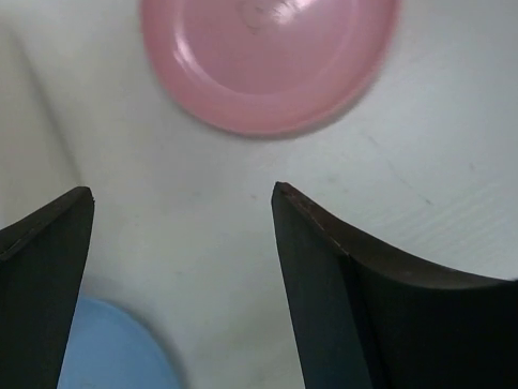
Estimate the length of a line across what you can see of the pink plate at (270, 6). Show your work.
Physical size ≈ 20.8 cm
Edges: (141, 6), (398, 6)
Size in the image = 398 − 141 = 257 px
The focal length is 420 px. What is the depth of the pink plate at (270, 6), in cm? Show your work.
Depth = focal length × physical size ÷ size in the image = 420 × 20.8 ÷ 257 = 34.0 cm
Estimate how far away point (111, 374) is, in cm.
34.8
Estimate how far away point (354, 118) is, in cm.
31.9
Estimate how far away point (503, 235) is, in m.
0.278
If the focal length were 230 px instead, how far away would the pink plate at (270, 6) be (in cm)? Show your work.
Depth = focal length × physical size ÷ size in the image = 230 × 20.8 ÷ 257 = 18.6 cm
